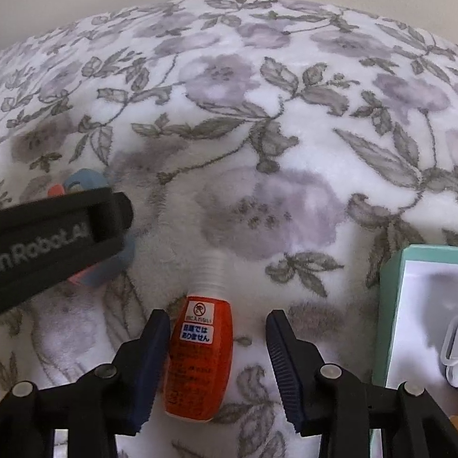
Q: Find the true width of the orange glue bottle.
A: around 1.0 in
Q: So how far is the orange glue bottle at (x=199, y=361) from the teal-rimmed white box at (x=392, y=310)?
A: around 3.0 in
